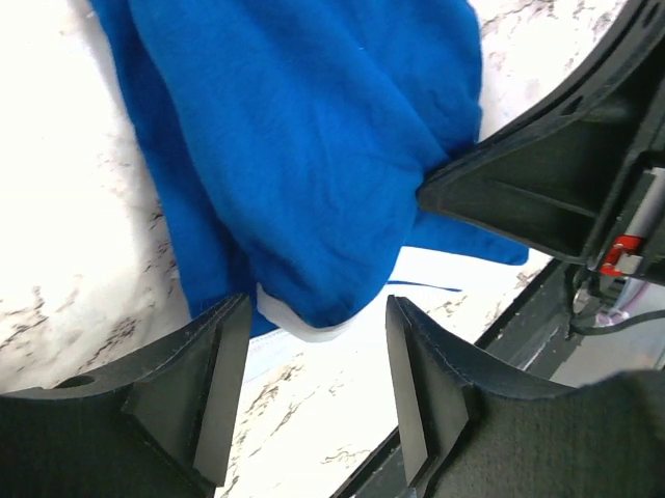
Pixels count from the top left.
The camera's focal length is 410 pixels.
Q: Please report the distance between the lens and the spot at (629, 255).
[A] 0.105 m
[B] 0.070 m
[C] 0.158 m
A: C
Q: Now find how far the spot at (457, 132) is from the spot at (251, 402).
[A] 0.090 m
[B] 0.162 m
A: B
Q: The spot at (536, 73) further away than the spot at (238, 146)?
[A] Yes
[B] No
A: A
